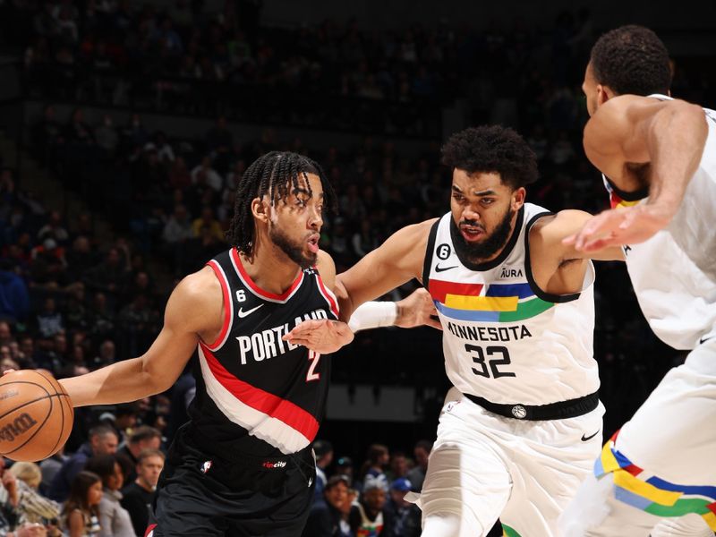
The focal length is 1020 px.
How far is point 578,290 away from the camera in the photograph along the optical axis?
4.42m

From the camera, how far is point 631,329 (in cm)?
1400

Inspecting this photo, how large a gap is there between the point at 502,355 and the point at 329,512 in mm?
5235

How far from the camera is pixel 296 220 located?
4531 mm

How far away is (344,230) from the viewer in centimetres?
1514

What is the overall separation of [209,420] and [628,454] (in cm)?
193

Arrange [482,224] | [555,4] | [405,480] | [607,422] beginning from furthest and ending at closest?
[555,4]
[607,422]
[405,480]
[482,224]

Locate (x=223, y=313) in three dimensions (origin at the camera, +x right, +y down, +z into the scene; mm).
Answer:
(-586, 197, 4441)

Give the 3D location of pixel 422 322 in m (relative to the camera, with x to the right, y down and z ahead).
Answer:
(0.32, 0.27, 5.05)

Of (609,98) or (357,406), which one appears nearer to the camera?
(609,98)

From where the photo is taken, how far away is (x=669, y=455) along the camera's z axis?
329 cm

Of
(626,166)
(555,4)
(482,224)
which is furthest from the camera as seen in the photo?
(555,4)

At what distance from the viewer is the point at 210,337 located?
4449 millimetres

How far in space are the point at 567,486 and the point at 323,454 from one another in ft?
20.7

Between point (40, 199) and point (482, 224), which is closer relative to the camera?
point (482, 224)

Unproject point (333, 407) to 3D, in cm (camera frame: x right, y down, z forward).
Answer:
(-32, 183, 1341)

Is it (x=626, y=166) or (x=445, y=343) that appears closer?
(x=626, y=166)

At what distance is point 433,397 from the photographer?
1259 centimetres

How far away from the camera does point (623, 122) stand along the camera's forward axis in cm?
332

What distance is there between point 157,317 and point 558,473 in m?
8.83

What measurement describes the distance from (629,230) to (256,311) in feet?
6.34

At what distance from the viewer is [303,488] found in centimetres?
462

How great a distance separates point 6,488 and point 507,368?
4104mm
